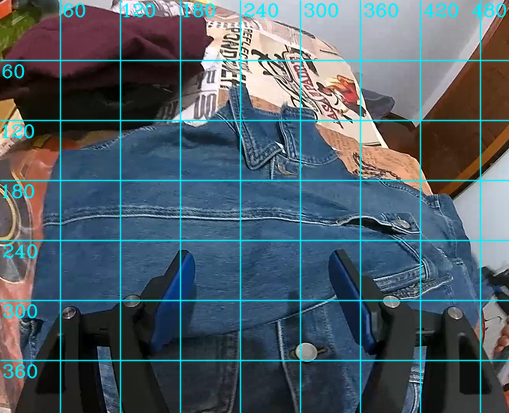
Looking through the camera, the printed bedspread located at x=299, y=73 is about 52.3 cm away.
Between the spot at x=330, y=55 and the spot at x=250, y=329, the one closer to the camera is the spot at x=250, y=329.
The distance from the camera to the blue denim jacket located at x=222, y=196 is 22.9 cm.
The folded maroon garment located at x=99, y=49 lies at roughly 16.2 cm from the camera.
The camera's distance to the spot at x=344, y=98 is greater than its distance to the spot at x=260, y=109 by 24.7 cm.
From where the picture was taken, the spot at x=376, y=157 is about 42.4 cm away.
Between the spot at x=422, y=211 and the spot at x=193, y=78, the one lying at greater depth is the spot at x=193, y=78.
